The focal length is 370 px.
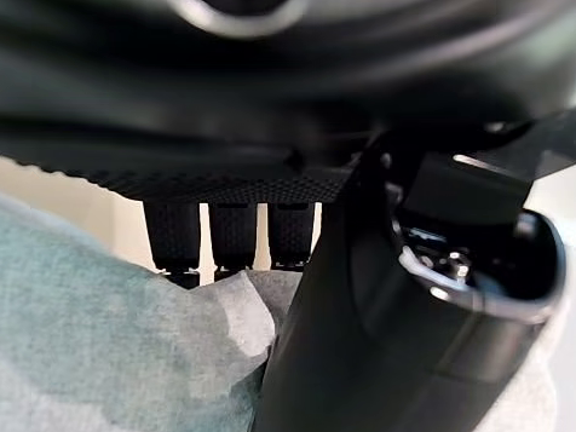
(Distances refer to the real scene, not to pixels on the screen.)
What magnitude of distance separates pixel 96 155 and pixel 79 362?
0.184ft

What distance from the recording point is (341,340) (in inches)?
2.74

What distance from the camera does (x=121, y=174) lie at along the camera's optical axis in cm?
7.2

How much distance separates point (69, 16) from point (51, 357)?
7.9 cm

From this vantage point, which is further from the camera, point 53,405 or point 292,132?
point 53,405

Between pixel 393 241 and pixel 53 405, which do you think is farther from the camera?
pixel 53 405

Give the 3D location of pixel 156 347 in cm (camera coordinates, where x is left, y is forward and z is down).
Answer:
(3.2, 8.6, 3.2)

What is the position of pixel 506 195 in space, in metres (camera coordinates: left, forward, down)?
(-0.038, 0.064, -0.003)

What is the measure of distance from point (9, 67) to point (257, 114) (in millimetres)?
33

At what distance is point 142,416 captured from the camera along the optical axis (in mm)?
84

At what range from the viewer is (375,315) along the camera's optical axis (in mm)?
65

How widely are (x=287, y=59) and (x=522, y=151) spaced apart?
0.140 ft

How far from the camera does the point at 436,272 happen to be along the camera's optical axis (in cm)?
6.0

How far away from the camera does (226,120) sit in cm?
5.6

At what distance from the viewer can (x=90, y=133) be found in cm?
5.6

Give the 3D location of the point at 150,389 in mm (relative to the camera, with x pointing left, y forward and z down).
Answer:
(33, 84, 41)

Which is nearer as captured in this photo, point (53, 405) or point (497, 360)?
point (497, 360)

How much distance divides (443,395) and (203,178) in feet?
0.197

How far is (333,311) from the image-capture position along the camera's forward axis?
0.072m

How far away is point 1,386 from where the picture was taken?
0.083 meters

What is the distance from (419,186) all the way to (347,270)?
0.020 meters
